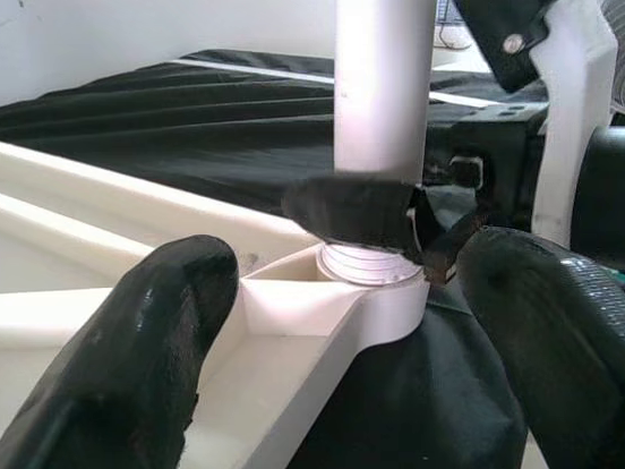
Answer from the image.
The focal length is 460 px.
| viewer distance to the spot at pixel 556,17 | 12.5 centimeters |
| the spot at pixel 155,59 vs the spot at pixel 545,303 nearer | the spot at pixel 545,303 |
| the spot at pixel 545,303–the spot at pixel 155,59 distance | 93.5 centimeters |
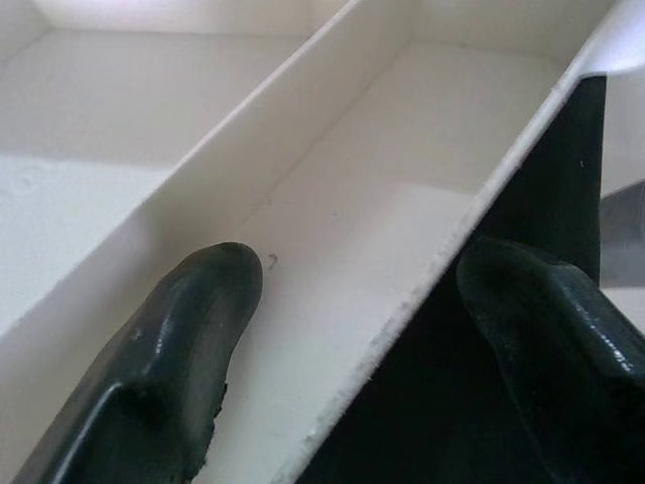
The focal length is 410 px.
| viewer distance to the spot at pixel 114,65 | 18.7 centimeters |
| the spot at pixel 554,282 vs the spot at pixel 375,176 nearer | the spot at pixel 554,282 |
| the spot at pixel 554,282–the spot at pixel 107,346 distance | 7.2 centimeters |
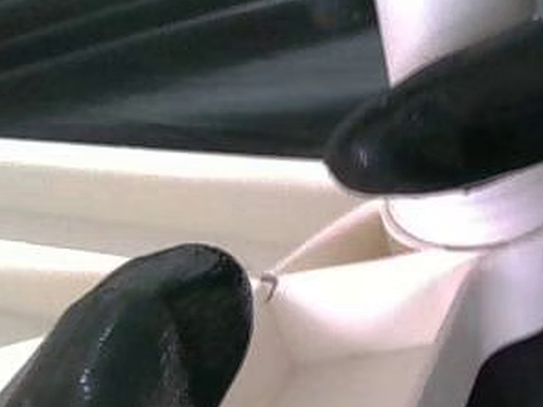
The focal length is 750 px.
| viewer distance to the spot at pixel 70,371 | 6.9 centimeters |
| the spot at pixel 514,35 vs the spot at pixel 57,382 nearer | the spot at pixel 57,382 |
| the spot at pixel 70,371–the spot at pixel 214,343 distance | 2.5 centimeters |
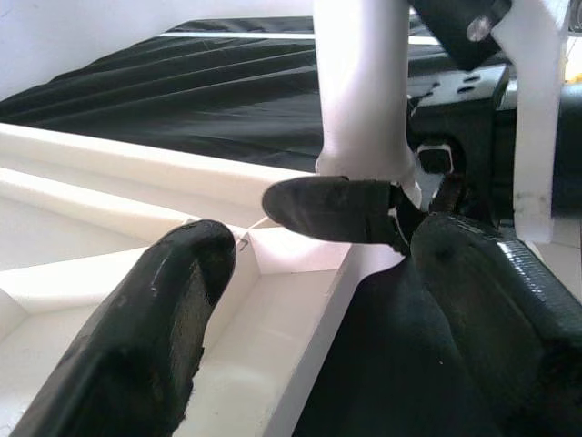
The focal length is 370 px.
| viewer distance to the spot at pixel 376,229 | 12.2 centimeters |
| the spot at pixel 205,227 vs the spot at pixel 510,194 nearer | the spot at pixel 205,227 |
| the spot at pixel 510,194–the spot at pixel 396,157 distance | 4.5 centimeters |
